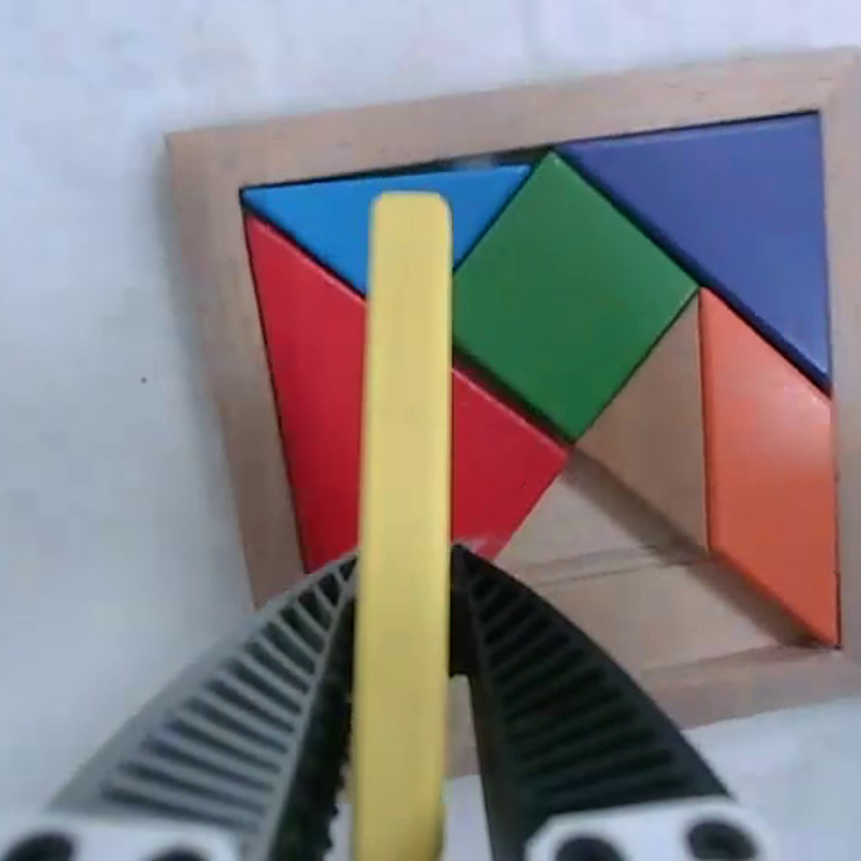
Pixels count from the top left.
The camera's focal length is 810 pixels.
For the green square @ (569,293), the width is 1.3 in.
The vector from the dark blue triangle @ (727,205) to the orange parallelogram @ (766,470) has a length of 1.9 in.
